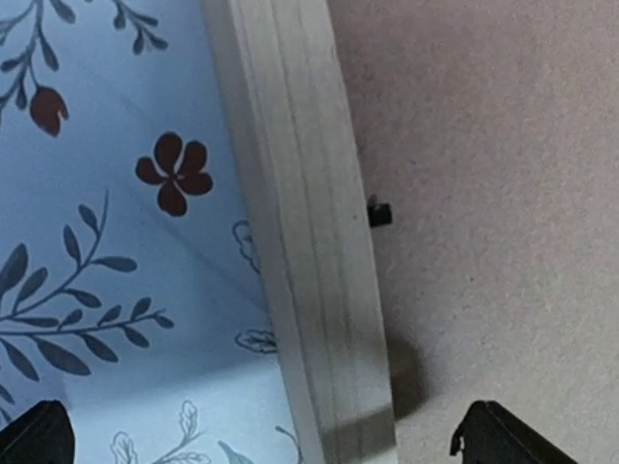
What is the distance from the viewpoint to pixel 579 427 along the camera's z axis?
6.76 inches

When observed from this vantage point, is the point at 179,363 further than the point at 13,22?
Yes

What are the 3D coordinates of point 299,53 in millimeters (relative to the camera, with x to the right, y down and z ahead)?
(-2, -36, 90)

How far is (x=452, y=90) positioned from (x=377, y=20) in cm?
2.8

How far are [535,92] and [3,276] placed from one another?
0.496 ft

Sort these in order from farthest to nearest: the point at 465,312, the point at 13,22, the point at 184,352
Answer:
the point at 465,312 > the point at 184,352 > the point at 13,22

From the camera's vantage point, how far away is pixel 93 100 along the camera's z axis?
8.9 centimetres

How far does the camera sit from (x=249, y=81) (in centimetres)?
8.7

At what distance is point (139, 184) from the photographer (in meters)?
0.10

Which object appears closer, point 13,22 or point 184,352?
point 13,22

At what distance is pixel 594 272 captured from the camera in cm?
15.3

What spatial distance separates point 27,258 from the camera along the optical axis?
90 millimetres

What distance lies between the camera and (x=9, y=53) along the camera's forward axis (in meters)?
0.08

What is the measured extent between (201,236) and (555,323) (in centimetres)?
12.4

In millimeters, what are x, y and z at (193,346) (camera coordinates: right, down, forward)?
(-27, 28, 107)

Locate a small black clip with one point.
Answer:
(380, 212)

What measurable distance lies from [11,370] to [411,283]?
0.338 feet

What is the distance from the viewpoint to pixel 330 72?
0.304 feet
